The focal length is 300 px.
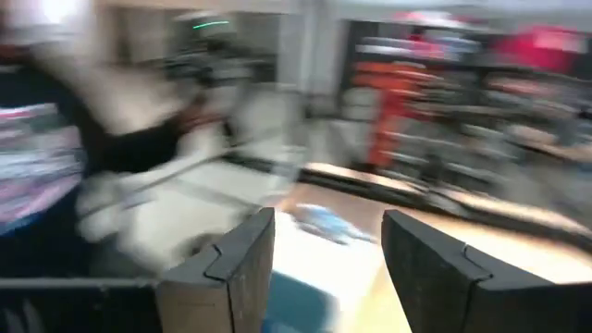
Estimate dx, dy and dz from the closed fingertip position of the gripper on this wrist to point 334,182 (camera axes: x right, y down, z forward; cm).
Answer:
(9.0, 2.2, 70.4)

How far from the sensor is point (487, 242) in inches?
25.62

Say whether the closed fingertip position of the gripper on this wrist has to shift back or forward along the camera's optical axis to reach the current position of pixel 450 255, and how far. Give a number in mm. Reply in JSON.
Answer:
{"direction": "back", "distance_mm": 41}

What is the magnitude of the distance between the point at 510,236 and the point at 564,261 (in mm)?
101

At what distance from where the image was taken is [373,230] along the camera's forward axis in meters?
0.645

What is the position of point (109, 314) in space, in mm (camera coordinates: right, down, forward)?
(-23, 18, 35)

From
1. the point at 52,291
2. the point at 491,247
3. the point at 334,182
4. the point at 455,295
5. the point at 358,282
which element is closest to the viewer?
the point at 52,291

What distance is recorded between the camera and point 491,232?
27.23 inches

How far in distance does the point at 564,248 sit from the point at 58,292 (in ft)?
2.963

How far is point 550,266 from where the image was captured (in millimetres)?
596

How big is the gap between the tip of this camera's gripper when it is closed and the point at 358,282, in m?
0.437

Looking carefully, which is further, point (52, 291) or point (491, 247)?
point (491, 247)

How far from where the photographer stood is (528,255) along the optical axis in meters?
0.624

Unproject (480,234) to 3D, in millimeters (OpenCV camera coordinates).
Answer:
(420, 153, 679)

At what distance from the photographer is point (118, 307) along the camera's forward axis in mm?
35

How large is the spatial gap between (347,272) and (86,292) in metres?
0.523

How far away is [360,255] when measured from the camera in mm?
562

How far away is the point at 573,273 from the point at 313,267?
0.525m

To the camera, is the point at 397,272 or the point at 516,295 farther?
the point at 397,272

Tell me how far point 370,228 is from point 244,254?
61.7 centimetres

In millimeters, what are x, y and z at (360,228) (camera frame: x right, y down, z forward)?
(136, 132, 646)

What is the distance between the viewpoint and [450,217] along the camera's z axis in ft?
2.412

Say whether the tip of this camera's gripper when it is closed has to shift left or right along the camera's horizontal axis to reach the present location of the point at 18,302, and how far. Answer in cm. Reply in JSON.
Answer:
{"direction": "left", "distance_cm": 4.3}

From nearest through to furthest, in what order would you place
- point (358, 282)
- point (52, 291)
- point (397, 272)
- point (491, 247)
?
point (52, 291)
point (397, 272)
point (358, 282)
point (491, 247)

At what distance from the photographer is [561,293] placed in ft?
0.133

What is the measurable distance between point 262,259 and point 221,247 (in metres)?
0.016

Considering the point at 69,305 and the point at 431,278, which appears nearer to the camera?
the point at 69,305
